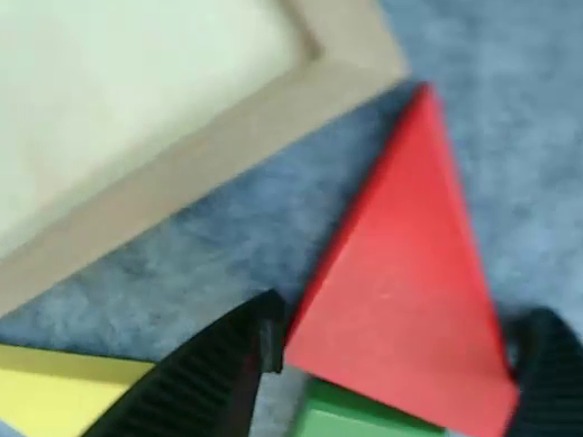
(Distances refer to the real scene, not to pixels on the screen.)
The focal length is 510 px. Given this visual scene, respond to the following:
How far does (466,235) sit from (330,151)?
0.100 ft

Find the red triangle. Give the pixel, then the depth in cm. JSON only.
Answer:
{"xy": [406, 246], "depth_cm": 9.7}

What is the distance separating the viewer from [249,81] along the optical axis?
0.09 m

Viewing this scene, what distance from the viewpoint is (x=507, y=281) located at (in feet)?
0.35

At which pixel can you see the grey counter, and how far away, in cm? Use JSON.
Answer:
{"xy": [529, 43], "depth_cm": 8.3}

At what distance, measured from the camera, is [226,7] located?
84 mm

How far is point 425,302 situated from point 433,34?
0.170ft

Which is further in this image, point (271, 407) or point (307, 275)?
point (271, 407)

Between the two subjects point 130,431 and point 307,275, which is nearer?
point 130,431

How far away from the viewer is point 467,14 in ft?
0.27

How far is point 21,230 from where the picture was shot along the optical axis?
0.12m

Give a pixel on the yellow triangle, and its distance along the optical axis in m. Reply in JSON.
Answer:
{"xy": [41, 392], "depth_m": 0.135}

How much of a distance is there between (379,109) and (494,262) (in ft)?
0.14

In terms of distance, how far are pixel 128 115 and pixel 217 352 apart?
0.159ft

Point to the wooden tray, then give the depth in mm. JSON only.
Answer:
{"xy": [171, 182], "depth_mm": 97}

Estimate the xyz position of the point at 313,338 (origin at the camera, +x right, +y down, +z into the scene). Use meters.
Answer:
(0.005, 0.026, 0.112)

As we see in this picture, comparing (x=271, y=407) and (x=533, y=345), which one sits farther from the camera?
(x=271, y=407)

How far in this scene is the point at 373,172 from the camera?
96 millimetres

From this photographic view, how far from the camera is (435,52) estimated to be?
0.283 feet

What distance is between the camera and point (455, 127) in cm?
9.2

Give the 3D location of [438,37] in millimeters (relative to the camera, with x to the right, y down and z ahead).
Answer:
(25, -31, 85)
